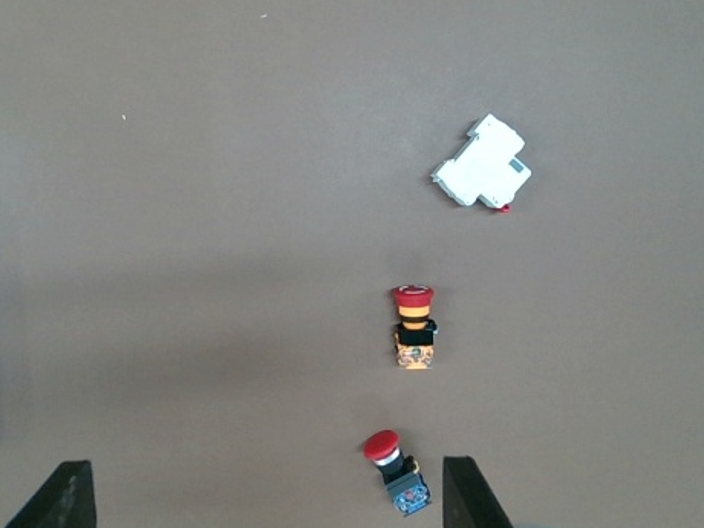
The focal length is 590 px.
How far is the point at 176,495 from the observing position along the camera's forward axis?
61.4 cm

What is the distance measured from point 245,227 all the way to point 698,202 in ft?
1.45

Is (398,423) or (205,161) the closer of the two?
(205,161)

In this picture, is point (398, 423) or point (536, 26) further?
point (398, 423)

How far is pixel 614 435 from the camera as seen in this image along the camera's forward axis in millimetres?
624

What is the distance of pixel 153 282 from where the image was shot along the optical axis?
0.58 metres

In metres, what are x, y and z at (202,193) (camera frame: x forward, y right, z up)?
(0.575, -0.148, 0.070)

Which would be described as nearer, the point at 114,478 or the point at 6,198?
the point at 6,198

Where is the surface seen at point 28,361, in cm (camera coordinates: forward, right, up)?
(59.0, -33.5, -10.2)

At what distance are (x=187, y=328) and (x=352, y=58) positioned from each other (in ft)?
1.02

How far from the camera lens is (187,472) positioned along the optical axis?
0.61m

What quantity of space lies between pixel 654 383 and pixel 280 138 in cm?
44.7

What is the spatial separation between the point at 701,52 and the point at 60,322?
2.231 ft

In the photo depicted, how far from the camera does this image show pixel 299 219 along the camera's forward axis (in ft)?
1.91

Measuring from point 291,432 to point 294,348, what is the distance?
89mm

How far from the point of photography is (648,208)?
59.5 centimetres

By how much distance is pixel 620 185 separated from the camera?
0.59 metres

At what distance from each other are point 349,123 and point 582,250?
260 mm

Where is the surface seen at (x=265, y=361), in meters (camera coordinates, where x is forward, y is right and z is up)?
(0.599, -0.088, -0.099)

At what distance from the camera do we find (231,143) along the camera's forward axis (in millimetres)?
570

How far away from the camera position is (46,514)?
0.387 feet
